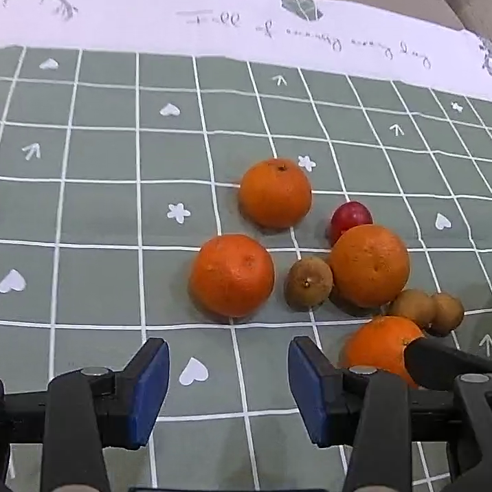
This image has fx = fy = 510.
If this photo were rotated 180 degrees, which side of the orange @ (231,282) would the small red fruit @ (349,216) be on: right or left?
left

In the camera's view, should the gripper head right or left to get from the small red fruit @ (349,216) to the orange @ (231,282)?
left

